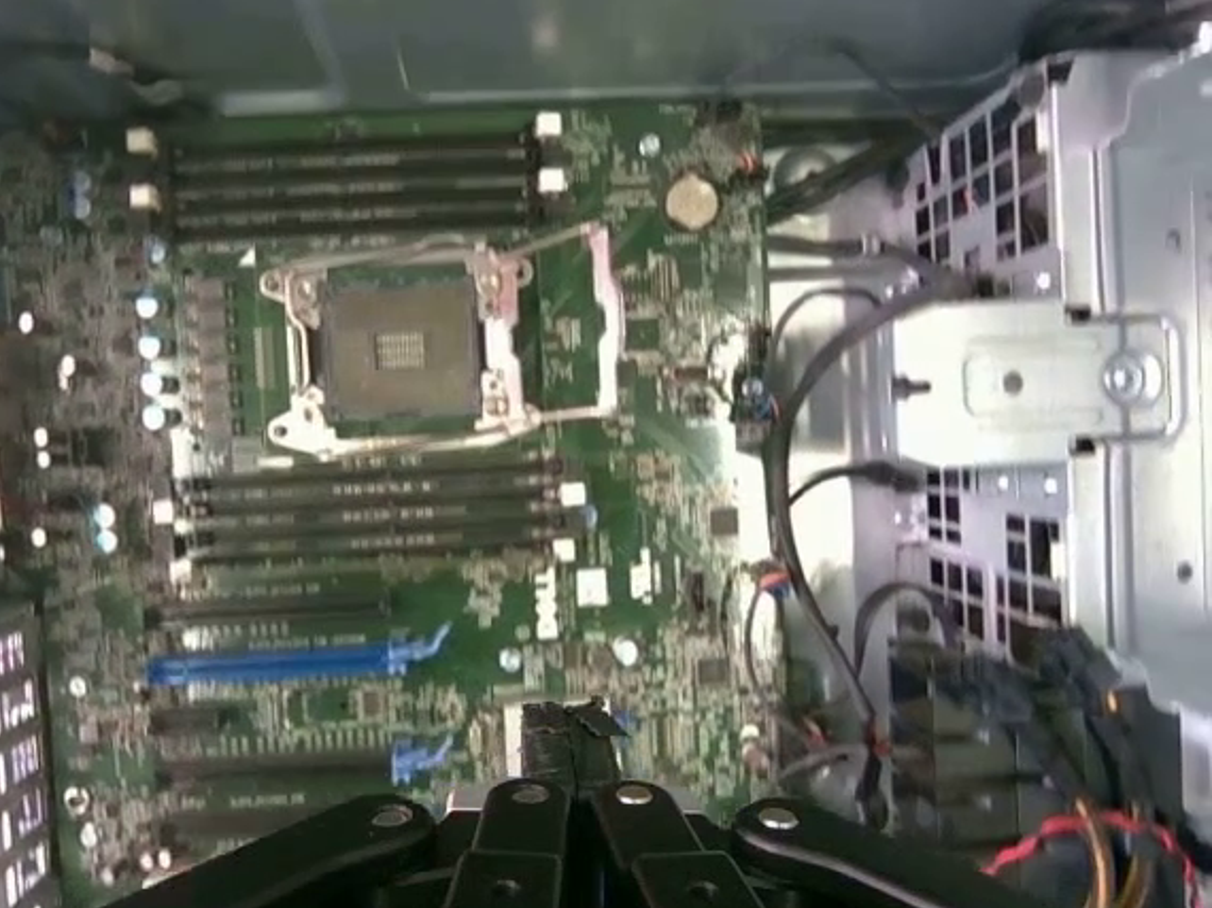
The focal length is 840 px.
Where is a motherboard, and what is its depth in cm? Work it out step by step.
Position in the image: (392, 400)
Edge pixels: (29, 520), (758, 487)
Span in pixels = sqrt((758 - 29)^2 + (520 - 487)^2) = 730 px
Actual span ≈ 27.7 cm
Depth = focal length * actual span / span in pixels = 840 * 27.7 / 730 = 31.9 cm
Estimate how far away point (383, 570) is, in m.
0.318
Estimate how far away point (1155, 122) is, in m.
0.241
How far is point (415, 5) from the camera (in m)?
0.248
